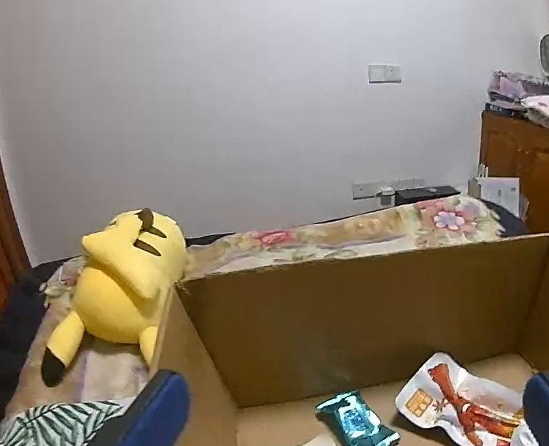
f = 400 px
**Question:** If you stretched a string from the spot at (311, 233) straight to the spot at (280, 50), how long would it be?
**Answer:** The distance is about 0.98 m.

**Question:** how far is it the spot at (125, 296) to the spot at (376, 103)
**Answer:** Just about 1.56 m.

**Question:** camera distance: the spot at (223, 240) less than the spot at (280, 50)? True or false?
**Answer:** True.

